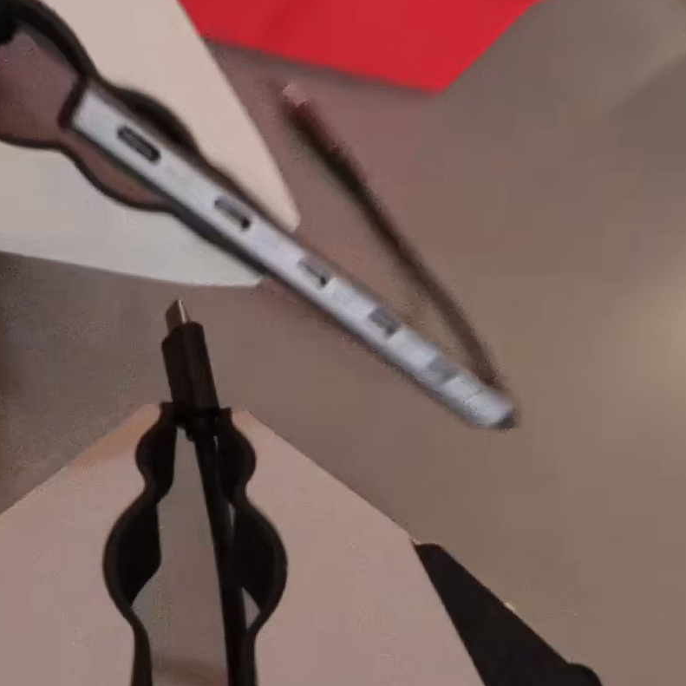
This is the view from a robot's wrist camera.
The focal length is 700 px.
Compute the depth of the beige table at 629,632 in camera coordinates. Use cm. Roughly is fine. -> approximately 27 centimetres
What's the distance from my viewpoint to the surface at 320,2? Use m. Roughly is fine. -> approximately 0.27 metres
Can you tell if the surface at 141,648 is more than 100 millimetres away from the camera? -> no
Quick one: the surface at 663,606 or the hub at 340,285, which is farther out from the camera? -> the surface at 663,606
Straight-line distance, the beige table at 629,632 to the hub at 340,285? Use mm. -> approximately 196 millimetres
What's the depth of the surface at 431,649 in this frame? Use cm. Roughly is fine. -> approximately 8 centimetres
